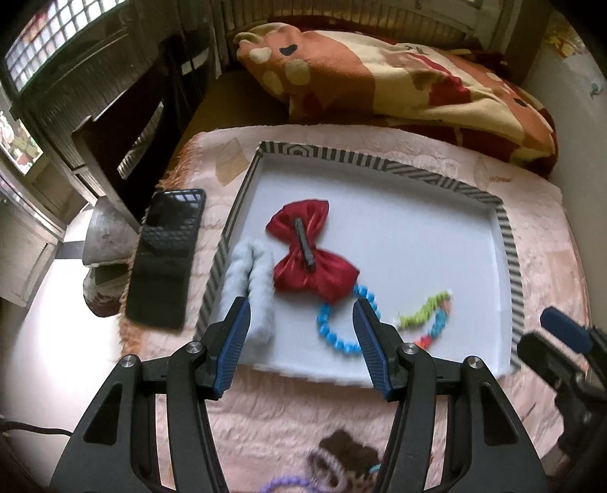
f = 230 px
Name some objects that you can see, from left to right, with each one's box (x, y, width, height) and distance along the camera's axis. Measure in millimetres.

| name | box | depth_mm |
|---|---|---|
| dark wooden chair | [72, 55, 117, 174] | 263 |
| black smartphone | [126, 189, 80, 141] | 200 |
| white shallow box | [201, 142, 322, 244] | 235 |
| red bow hair clip | [266, 199, 93, 105] | 201 |
| blue bead bracelet | [316, 284, 65, 71] | 189 |
| colorful bead bracelet | [396, 291, 56, 59] | 201 |

